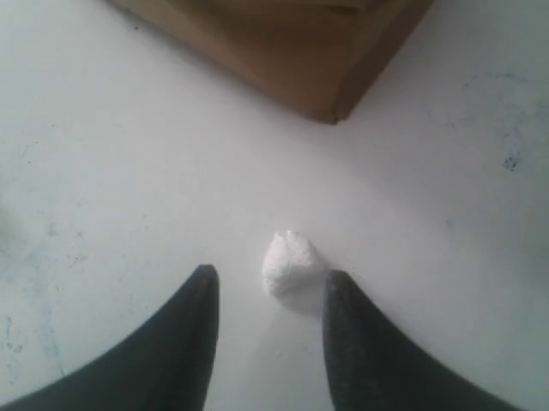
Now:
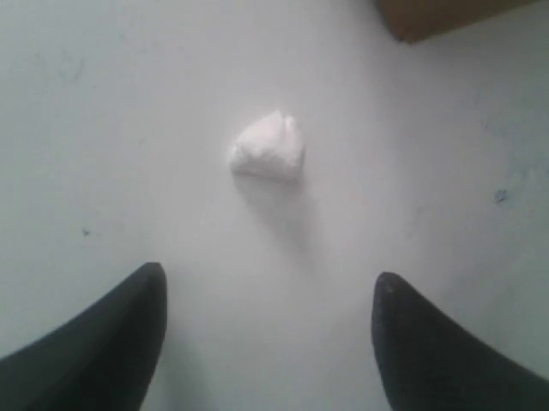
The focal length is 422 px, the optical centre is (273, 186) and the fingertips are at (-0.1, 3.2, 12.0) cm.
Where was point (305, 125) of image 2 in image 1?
[305, 227]
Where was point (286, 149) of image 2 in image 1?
[297, 256]
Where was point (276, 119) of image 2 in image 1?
[278, 239]
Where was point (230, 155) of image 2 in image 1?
[265, 286]
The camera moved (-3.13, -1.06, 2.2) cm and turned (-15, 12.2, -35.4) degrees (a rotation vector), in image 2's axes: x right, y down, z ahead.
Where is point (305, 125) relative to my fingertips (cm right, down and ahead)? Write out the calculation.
Match in image 1: (305, 227)
Lens distortion: small
Corrected for the turn = (305, 227) rotated by (15, -12.2, 35.4) degrees = (223, 106)
Shift in x = 223 - 305 = -82 px
Pixels from centre = 223 - 273 = -50 px
Depth = (focal length * move right - pixels from centre * move ahead) / shift = (422 * (-3.13) - (-50) * 2.2) / (-82) = (-1320.86 - (-110)) / (-82) = -1210.86 / (-82) = 14.8 cm
Right of the camera = (x - centre x) * depth / focal length = (305 - 273) * 14.8 / 422 = 1.1 cm
Down from the camera = (y - centre y) * depth / focal length = (125 - 186) * 14.8 / 422 = -2.1 cm
Offset = (right, down, depth) - fingertips = (1.1, -2.1, 14.8) - (-0.1, 3.2, 12.0) = (1.2, -5.3, 2.8) cm
Between the fingers? no
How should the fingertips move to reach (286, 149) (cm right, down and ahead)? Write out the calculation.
Match in image 1: (297, 256)
Lens distortion: small
Corrected for the turn = (297, 256) rotated by (15, -12.2, 35.4) degrees = (200, 125)
Shift in x = 200 - 286 = -86 px
Pixels from centre = 200 - 273 = -73 px
Depth = (focal length * move right - pixels from centre * move ahead) / shift = (422 * (-3.13) - (-73) * 2.2) / (-86) = (-1320.86 - (-160.6)) / (-86) = -1160.26 / (-86) = 13.5 cm
Right of the camera = (x - centre x) * depth / focal length = (286 - 273) * 13.5 / 422 = 0.4 cm
Down from the camera = (y - centre y) * depth / focal length = (149 - 186) * 13.5 / 422 = -1.2 cm
Offset = (right, down, depth) - fingertips = (0.4, -1.2, 13.5) - (-0.1, 3.2, 12.0) = (0.5, -4.4, 1.5) cm
Between the fingers? no
